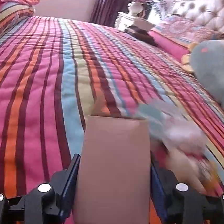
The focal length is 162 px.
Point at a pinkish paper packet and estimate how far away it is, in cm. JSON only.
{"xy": [113, 174], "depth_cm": 9.4}
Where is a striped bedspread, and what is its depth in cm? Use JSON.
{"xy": [8, 95], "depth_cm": 26.2}
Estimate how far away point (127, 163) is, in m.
0.097
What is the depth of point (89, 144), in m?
0.103
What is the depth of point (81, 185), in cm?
9.2
